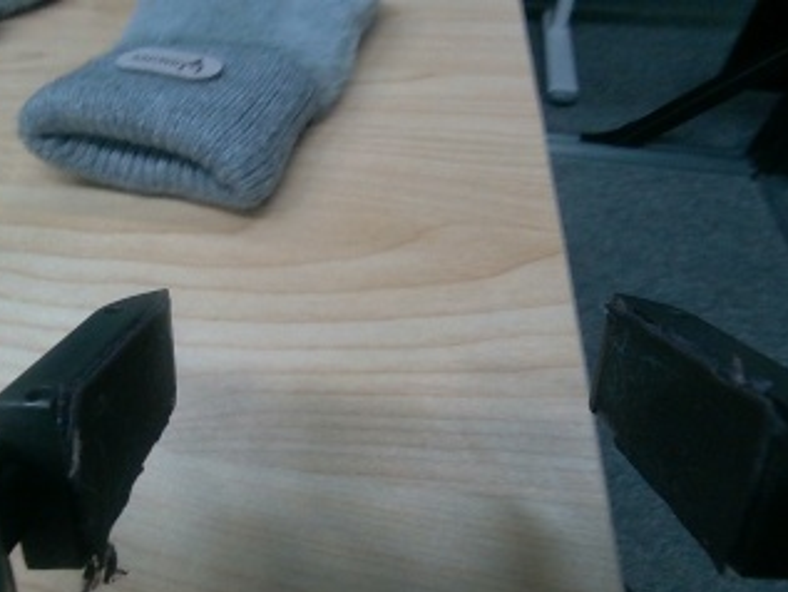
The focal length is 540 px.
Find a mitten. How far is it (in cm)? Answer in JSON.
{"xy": [177, 118], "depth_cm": 16.2}
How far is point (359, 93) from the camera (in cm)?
22.5
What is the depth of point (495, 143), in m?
0.201
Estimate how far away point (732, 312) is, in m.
0.863
